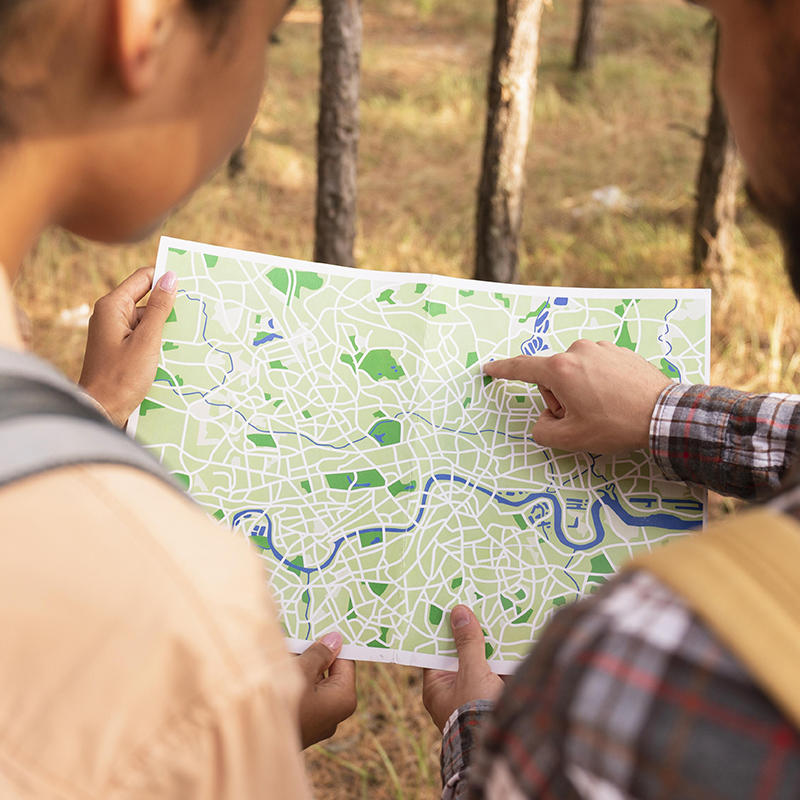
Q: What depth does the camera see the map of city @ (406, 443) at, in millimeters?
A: 1173
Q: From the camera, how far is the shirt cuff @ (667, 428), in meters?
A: 1.119
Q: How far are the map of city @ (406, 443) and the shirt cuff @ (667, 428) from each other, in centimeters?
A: 27.0
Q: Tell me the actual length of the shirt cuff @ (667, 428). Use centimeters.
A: 9.8
